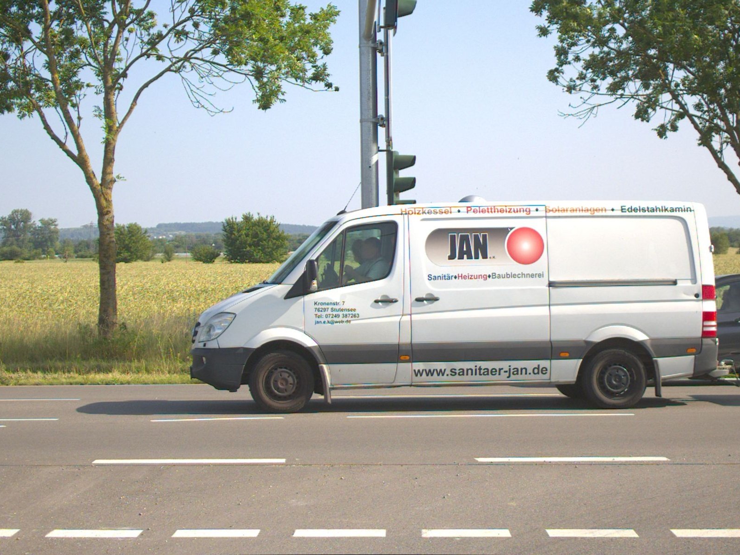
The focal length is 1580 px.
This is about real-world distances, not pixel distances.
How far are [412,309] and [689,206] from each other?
328 cm

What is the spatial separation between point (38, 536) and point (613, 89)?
27974 mm

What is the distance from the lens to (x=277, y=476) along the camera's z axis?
38.0 ft

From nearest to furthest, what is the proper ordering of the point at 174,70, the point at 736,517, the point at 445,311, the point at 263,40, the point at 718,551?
the point at 718,551
the point at 736,517
the point at 445,311
the point at 263,40
the point at 174,70

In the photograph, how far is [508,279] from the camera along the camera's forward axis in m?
17.2

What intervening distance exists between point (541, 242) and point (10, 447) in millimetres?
6421

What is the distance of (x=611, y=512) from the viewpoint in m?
9.69

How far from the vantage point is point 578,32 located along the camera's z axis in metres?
33.3

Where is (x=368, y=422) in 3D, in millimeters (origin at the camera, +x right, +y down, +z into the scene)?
(-17, 1452, 15970)

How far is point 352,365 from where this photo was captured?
1709cm

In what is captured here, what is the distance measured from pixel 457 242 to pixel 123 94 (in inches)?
669

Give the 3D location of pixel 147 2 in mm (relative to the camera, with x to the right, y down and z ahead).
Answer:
(-4917, -6025, 34904)

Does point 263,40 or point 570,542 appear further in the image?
point 263,40

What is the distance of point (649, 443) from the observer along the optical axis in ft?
45.6

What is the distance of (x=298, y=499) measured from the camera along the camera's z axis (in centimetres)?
1049

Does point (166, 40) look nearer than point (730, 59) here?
No

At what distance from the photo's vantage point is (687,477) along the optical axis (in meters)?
11.6

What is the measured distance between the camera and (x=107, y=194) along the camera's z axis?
1287 inches

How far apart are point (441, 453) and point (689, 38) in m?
18.8

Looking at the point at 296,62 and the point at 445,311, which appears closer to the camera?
the point at 445,311

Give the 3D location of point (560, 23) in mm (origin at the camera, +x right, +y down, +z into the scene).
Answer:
(4251, -5636, 35385)

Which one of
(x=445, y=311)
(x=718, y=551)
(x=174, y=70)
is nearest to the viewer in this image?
(x=718, y=551)

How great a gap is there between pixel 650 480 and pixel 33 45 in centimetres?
2579
